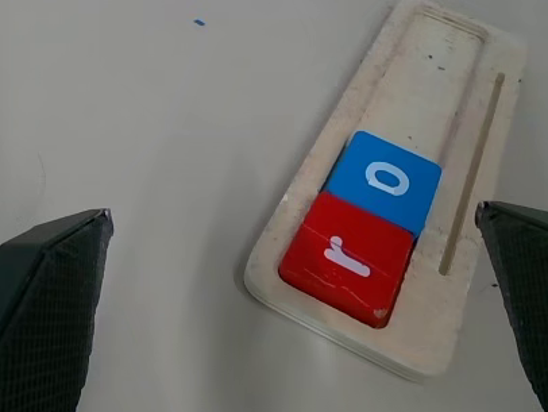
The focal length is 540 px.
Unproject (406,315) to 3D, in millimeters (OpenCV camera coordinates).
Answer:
(38, 31, 153)

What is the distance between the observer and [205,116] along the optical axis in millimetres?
192

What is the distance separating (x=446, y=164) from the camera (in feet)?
0.625

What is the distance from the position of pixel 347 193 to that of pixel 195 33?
100 mm

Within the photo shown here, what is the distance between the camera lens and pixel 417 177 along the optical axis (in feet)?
0.588

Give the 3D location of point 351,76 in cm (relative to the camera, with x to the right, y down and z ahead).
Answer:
(3.1, -5.3, 21.6)

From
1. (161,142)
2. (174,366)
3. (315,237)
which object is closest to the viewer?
(174,366)

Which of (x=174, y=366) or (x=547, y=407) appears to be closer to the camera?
(x=547, y=407)

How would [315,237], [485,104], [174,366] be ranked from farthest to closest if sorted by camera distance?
[485,104] > [315,237] > [174,366]

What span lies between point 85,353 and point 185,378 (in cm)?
5.4

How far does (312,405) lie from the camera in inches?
5.38

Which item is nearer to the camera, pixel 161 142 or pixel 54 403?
pixel 54 403

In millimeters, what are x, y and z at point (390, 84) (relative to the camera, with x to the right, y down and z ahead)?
(46, -48, 211)

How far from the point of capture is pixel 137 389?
131 millimetres

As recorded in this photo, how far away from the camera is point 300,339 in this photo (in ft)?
0.480

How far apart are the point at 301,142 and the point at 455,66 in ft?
0.270

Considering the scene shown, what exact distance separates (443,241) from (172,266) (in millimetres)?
85

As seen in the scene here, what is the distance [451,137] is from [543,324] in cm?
12.8

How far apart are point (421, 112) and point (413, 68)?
26 mm

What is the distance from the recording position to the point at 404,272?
0.158 meters

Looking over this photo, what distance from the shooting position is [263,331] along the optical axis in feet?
0.480

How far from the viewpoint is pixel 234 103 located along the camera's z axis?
19.8 centimetres

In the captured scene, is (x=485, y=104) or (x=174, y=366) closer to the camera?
(x=174, y=366)
